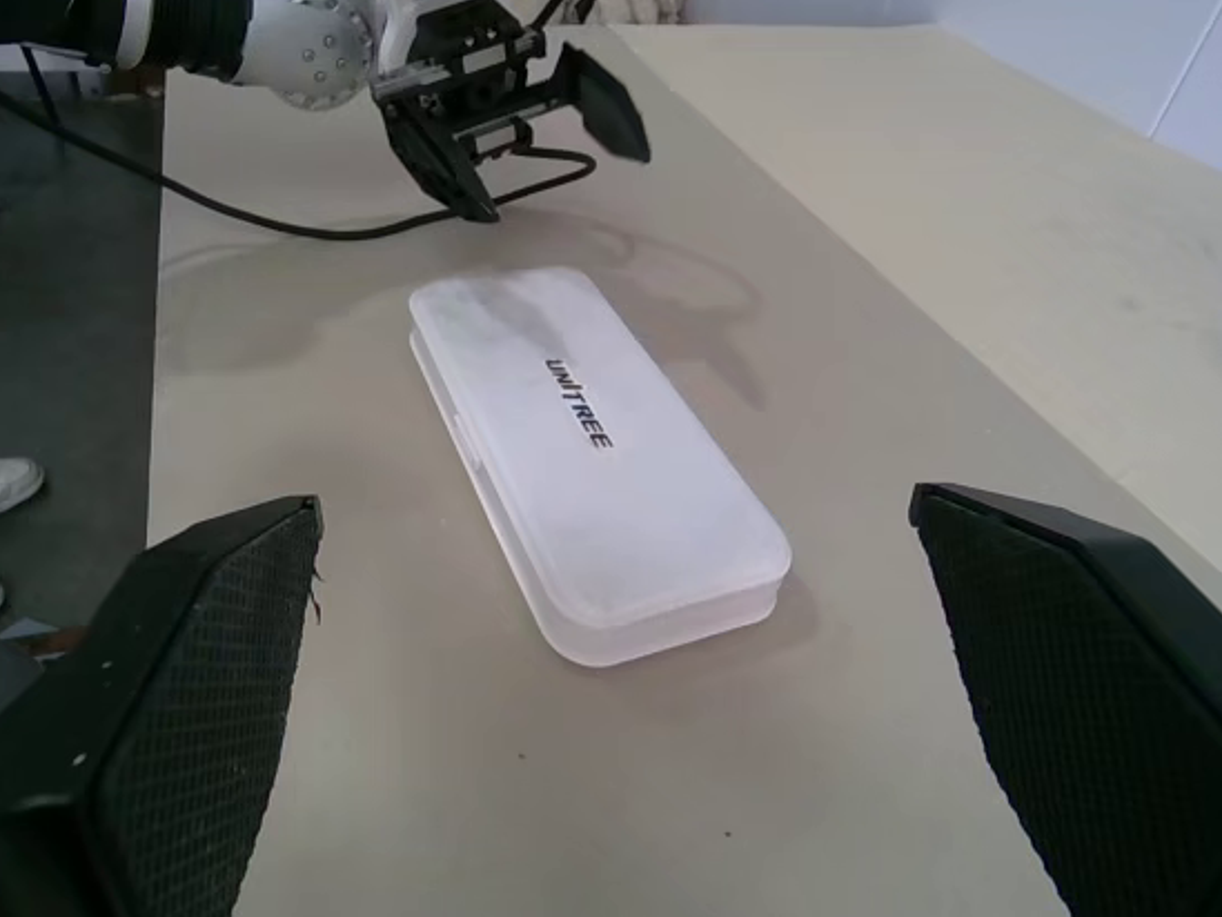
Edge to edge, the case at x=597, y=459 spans 9.4 cm.
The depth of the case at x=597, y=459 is 33.3 cm.
